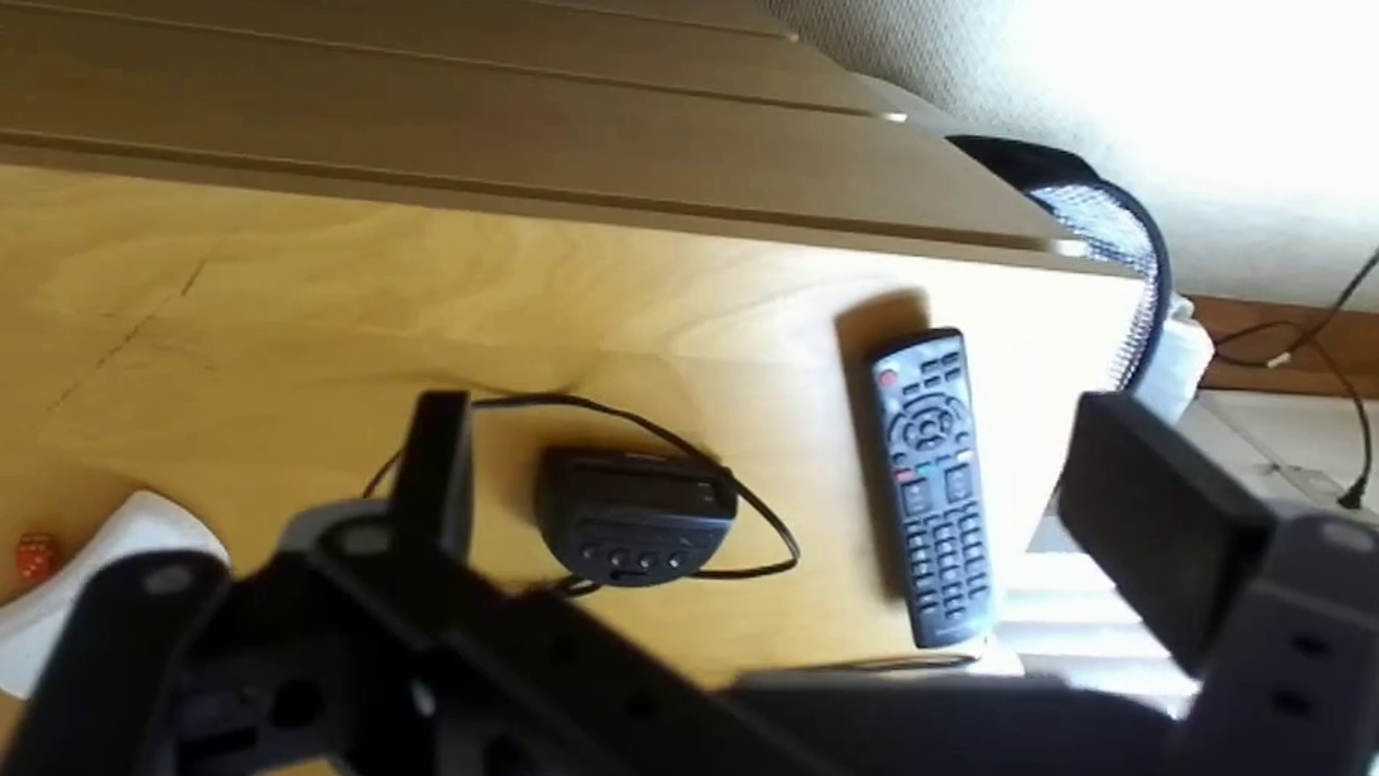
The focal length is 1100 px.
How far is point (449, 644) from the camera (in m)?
0.09
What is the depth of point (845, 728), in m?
0.09
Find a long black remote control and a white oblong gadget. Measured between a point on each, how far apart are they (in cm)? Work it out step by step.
Long black remote control: pixel (920, 375), depth ≈ 53.7 cm
White oblong gadget: pixel (12, 634), depth ≈ 52.0 cm
Difference in the image plane ≈ 45.1 cm
Depth difference = 53.7 − 52.0 = 1.7 cm
Straight-line distance = √(difference in the image plane² + depth difference²) = √(45.1² + 1.7²) = 45.1 cm
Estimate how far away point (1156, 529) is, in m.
0.14
